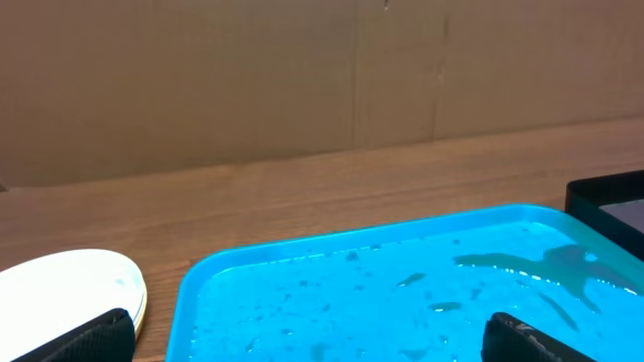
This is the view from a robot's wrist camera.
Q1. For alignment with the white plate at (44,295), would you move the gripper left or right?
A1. left

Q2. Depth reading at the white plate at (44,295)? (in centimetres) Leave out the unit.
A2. 34.4

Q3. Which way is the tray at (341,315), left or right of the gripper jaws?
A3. right

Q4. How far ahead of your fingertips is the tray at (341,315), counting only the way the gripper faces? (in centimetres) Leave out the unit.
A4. 16.1

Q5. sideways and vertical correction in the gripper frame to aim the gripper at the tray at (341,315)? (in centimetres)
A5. right by 2.7 / down by 15.0

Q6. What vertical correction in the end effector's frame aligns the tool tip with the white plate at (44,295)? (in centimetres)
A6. down by 16.1

